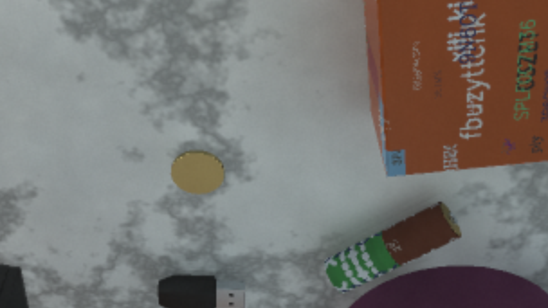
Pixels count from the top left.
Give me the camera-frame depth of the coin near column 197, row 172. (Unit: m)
about 0.265 m
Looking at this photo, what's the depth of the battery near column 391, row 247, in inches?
about 10.9 in
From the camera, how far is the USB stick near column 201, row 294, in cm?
about 29.6 cm
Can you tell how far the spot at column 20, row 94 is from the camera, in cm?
about 24.4 cm
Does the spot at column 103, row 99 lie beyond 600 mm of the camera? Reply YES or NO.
NO
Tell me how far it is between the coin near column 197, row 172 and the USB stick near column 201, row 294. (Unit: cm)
about 5.8 cm
